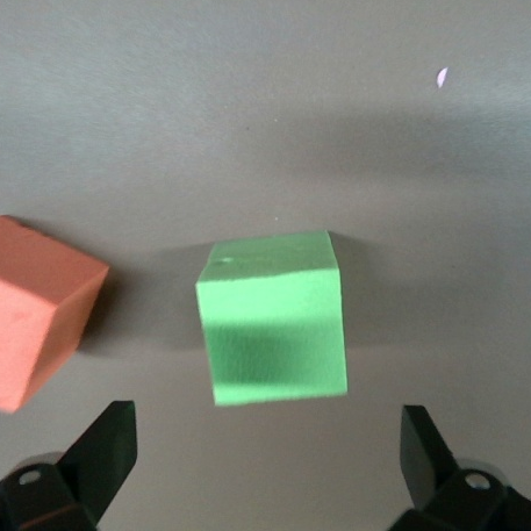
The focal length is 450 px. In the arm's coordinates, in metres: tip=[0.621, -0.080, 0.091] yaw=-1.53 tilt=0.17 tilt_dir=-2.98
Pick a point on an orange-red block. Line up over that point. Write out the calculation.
Orange-red block: pixel (2, 311)
Where the gripper would land: (272, 375)
Offset right in the image ≈ -0.113 m
Offset up in the image ≈ 0.034 m
Image right, in the arm's axes = (cos(yaw), sin(yaw)) = (cos(-1.53), sin(-1.53)) = (0.041, -0.999)
Image up, in the arm's axes = (-sin(yaw), cos(yaw)) = (0.999, 0.041)
Move = offset right · image right + offset up · image up = -0.113 · (0.041, -0.999) + 0.034 · (0.999, 0.041) = (0.029, 0.114) m
Goal = tip + move = (0.621, -0.080) + (0.029, 0.114) = (0.650, 0.034) m
Length of the move = √(0.029² + 0.114²) = 0.118 m
Lined up before the move (within 0.02 m)? 0.118 ≥ 0.02, so no
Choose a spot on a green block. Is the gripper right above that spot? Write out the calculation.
Green block: pixel (274, 318)
Where the gripper would land: (272, 375)
Offset right in the image ≈ 0.002 m
Offset up in the image ≈ 0.027 m
Image right, in the arm's axes = (cos(yaw), sin(yaw)) = (cos(-1.53), sin(-1.53)) = (0.041, -0.999)
Image up, in the arm's axes = (-sin(yaw), cos(yaw)) = (0.999, 0.041)
Move = offset right · image right + offset up · image up = 0.002 · (0.041, -0.999) + 0.027 · (0.999, 0.041) = (0.027, -0.001) m
Goal = tip + move = (0.621, -0.080) + (0.027, -0.001) = (0.648, -0.081) m
Length of the move = √(0.027² + (-0.001)²) = 0.027 m
Lined up (within 0.02 m)? 0.027 ≥ 0.02, so no
